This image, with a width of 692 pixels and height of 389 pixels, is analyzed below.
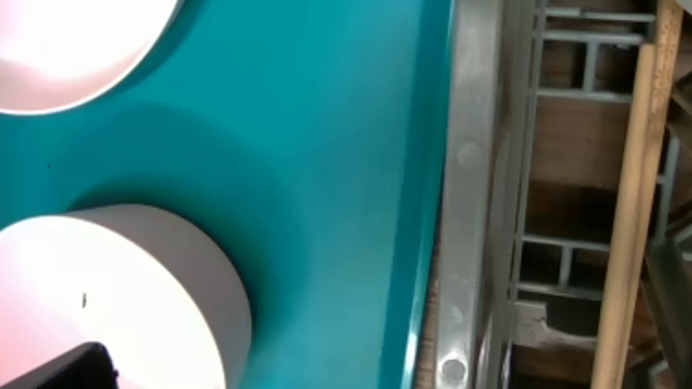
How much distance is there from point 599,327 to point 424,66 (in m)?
0.109

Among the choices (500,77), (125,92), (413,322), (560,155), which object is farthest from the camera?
(125,92)

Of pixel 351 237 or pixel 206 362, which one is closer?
pixel 351 237

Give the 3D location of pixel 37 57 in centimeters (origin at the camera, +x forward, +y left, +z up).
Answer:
(26.8, 13.4, 6.0)

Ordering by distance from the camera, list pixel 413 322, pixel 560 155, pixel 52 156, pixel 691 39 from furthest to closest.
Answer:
pixel 52 156
pixel 413 322
pixel 560 155
pixel 691 39

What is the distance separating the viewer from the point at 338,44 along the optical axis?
0.225m

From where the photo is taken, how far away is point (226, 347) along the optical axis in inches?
9.63

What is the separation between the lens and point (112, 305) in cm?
30.2

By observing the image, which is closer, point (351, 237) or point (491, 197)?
point (491, 197)

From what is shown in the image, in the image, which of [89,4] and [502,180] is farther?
[89,4]

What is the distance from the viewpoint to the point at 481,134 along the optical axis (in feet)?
0.385

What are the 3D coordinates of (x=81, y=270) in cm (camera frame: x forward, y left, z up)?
(29.8, 12.5, -3.6)

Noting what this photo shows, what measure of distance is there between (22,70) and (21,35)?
0.050 ft

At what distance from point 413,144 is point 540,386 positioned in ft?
0.357

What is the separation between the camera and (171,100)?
256 millimetres

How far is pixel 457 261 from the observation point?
0.128 m

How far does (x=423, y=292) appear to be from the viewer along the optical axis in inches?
9.20

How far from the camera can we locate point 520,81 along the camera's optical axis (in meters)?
0.151

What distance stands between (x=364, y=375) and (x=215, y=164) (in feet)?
0.372

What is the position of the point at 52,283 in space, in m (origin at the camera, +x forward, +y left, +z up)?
(0.294, 0.137, -0.041)

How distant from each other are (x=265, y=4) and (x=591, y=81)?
124mm

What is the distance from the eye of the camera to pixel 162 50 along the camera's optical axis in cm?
25.0
